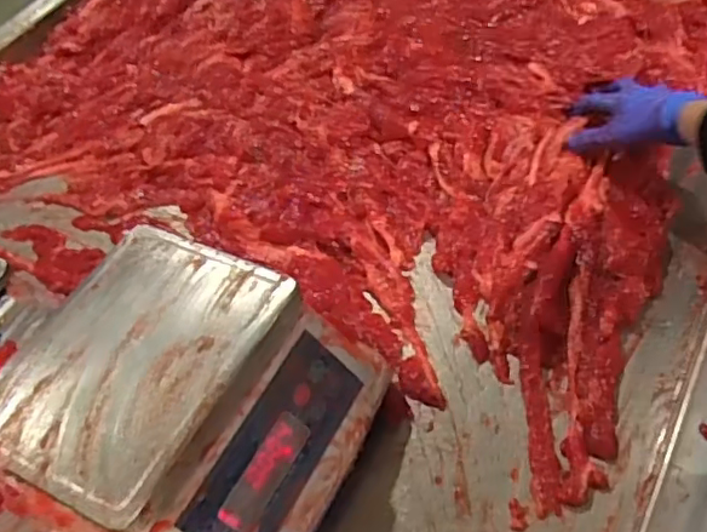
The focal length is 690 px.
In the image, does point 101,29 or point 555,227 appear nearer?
point 555,227

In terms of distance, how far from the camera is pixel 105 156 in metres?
0.879

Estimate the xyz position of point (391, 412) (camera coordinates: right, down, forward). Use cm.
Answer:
(3.5, 12.9, 61.8)

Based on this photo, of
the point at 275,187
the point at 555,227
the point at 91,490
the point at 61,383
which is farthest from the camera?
the point at 275,187

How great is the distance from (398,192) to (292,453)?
32.0 cm

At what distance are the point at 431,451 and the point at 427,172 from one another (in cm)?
30.5

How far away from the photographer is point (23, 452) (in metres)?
0.504

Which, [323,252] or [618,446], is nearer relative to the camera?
[618,446]

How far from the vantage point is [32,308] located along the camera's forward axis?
692 mm

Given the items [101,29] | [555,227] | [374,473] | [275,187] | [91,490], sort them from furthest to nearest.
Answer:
[101,29] > [275,187] > [555,227] > [374,473] > [91,490]

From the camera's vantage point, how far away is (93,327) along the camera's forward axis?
1.846ft

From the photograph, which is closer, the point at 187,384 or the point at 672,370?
the point at 187,384

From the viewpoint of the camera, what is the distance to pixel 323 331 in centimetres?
56.7

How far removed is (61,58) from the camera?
99.1 centimetres

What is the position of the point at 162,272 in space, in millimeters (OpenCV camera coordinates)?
(-152, 4, 580)

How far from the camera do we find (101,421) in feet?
1.644

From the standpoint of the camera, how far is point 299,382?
0.549m

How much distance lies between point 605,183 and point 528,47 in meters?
0.200

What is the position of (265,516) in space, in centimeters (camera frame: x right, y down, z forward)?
(-6.2, 18.3, 52.6)

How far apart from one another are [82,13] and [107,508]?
0.799m

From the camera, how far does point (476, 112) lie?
0.769m

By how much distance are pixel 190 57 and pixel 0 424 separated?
56.1cm

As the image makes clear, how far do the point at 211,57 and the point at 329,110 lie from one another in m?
0.214
